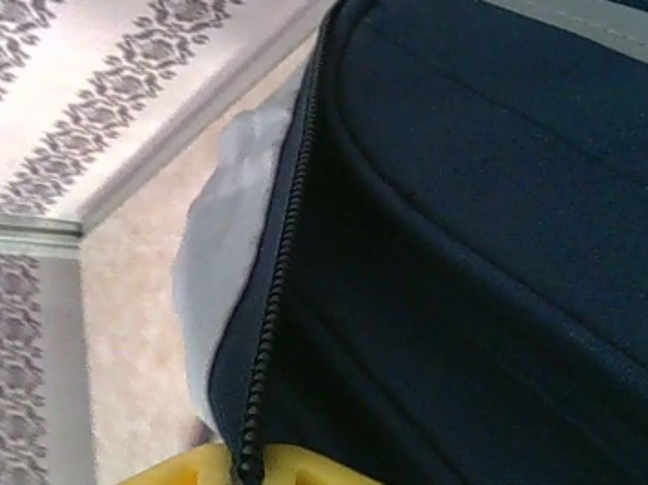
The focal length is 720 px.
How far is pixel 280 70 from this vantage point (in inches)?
23.79

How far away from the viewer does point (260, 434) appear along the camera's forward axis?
0.085m

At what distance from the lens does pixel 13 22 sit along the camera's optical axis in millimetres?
549

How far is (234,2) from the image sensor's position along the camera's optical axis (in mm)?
584

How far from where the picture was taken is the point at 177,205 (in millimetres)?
709

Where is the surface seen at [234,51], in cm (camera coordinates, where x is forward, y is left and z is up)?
(64.6, 8.2, 17.5)

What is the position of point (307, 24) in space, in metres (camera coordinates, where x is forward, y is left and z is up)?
(0.584, 0.014, 0.179)

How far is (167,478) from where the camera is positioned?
8.0cm

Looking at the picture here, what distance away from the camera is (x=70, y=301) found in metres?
0.925

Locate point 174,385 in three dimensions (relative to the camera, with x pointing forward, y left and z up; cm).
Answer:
(68.9, 14.5, -13.8)

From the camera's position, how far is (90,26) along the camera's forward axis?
0.574 meters

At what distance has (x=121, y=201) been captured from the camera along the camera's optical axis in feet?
2.657

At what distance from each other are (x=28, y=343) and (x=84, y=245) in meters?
0.142
